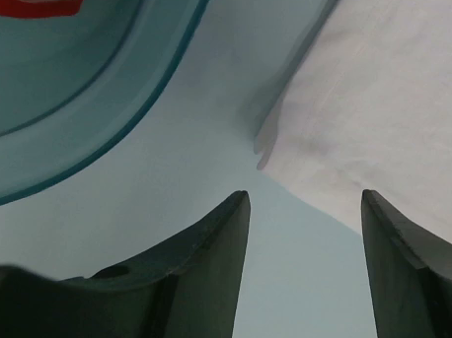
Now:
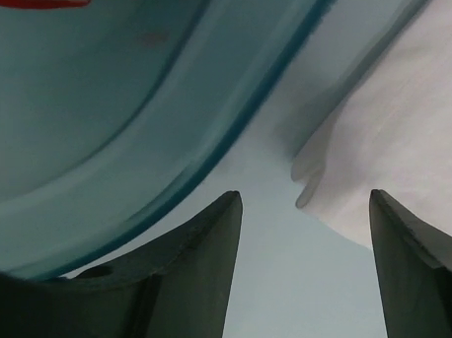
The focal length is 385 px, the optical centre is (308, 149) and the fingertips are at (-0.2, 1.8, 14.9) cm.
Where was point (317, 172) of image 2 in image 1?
[272, 141]
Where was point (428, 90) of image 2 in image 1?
[357, 67]
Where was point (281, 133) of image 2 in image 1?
[243, 114]
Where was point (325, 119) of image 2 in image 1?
[277, 99]
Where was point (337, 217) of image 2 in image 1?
[295, 182]
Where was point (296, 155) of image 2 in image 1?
[257, 134]
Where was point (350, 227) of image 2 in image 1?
[309, 192]
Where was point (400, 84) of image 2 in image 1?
[333, 64]
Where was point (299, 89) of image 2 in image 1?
[253, 74]
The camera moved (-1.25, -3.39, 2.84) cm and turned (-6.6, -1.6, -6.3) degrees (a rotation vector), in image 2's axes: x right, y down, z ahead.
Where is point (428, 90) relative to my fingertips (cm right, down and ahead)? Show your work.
In image 1: (357, 67)
Lens distortion: small
Corrected for the turn = (357, 67) rotated by (6.6, 1.6, 6.3) degrees = (381, 26)
Shift in y = 26 - 90 = -64 px
Pixels from centre = 26 - 149 = -123 px
Depth = (focal length * move down - pixels from centre * move ahead) / shift = (385 * (-3.39) - (-123) * 2.84) / (-64) = (-1305.15 - (-349.32)) / (-64) = -955.83 / (-64) = 14.9 cm
Right of the camera = (x - centre x) * depth / focal length = (428 - 308) * 14.9 / 385 = 4.6 cm
Down from the camera = (y - centre y) * depth / focal length = (90 - 149) * 14.9 / 385 = -2.3 cm
Offset = (right, down, depth) - fingertips = (4.6, -2.3, 14.9) - (-0.2, 1.8, 14.9) = (4.8, -4.1, 0.0) cm
Between the fingers? no
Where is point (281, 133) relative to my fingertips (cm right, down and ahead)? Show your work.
In image 1: (243, 114)
Lens distortion: small
Corrected for the turn = (243, 114) rotated by (6.6, 1.6, 6.3) degrees = (260, 62)
Shift in y = 62 - 133 = -71 px
Pixels from centre = 62 - 149 = -87 px
Depth = (focal length * move down - pixels from centre * move ahead) / shift = (385 * (-3.39) - (-87) * 2.84) / (-71) = (-1305.15 - (-247.08)) / (-71) = -1058.07 / (-71) = 14.9 cm
Right of the camera = (x - centre x) * depth / focal length = (281 - 308) * 14.9 / 385 = -1.0 cm
Down from the camera = (y - centre y) * depth / focal length = (133 - 149) * 14.9 / 385 = -0.6 cm
Offset = (right, down, depth) - fingertips = (-1.0, -0.6, 14.9) - (-0.2, 1.8, 14.9) = (-0.8, -2.4, 0.0) cm
Between the fingers? no
